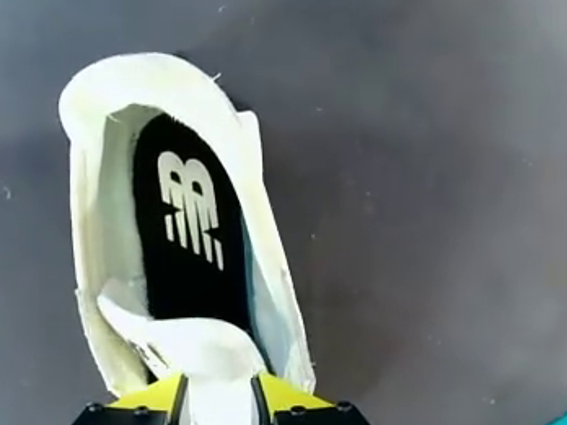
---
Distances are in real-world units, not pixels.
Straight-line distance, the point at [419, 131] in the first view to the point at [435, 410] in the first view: 23 centimeters.
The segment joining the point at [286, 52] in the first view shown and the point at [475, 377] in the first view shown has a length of 30 centimeters.
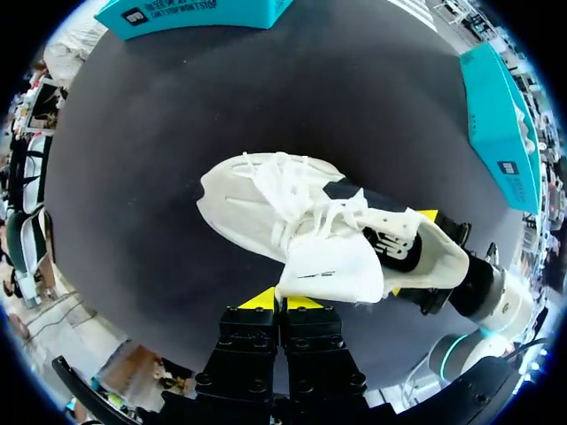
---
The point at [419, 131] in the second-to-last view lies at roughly 23 centimeters from the camera.
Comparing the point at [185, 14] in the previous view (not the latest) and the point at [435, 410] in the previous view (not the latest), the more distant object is the point at [435, 410] in the previous view (not the latest).
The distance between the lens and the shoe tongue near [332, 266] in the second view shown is 10 centimeters.
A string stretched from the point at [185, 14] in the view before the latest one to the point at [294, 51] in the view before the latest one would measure 8 centimeters.
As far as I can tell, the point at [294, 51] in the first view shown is 21 centimeters from the camera.
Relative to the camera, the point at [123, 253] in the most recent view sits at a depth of 22 centimeters.
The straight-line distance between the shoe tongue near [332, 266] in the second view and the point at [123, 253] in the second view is 31 centimeters.
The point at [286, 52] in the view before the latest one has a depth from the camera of 21 centimeters.
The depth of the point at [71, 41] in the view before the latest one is 18 centimeters.
